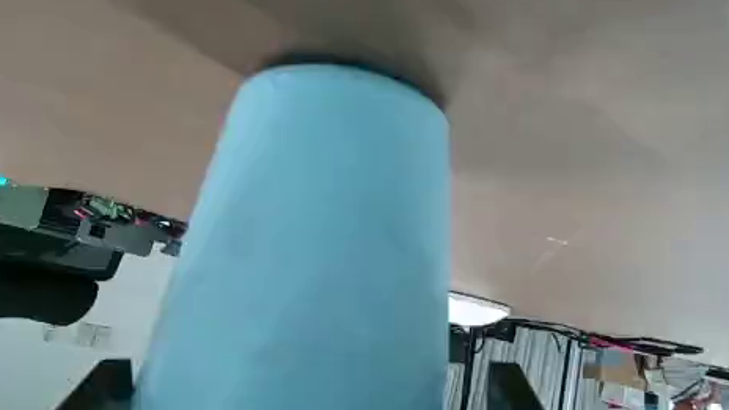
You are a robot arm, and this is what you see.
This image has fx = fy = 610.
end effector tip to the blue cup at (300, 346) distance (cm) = 4.5
